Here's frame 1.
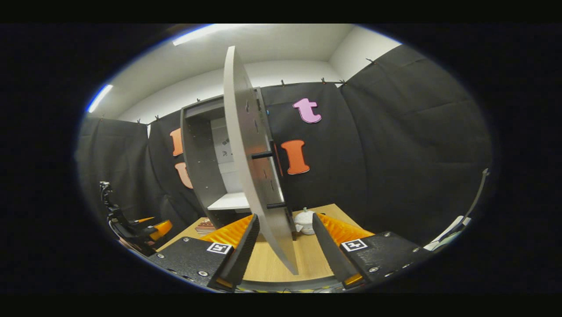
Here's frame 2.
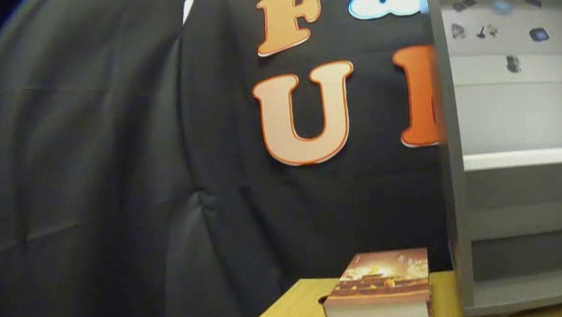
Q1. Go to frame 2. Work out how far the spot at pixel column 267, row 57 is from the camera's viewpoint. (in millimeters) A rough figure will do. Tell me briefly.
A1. 1014 mm from the camera.

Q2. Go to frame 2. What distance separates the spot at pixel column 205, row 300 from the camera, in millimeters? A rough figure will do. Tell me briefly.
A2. Close to 922 mm.

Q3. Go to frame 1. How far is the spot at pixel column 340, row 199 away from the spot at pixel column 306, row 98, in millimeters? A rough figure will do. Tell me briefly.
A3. It's about 1068 mm.

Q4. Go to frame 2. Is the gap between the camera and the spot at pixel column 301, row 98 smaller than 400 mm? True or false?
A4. False

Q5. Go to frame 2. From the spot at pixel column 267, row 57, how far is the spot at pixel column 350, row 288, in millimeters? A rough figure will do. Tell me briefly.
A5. Close to 832 mm.

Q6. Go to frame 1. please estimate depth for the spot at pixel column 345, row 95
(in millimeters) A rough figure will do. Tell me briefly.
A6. 992 mm.

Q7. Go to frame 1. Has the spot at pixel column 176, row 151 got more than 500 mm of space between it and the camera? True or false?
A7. True

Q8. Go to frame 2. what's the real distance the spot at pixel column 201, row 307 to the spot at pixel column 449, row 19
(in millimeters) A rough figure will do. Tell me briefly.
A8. Around 1134 mm, point to point.

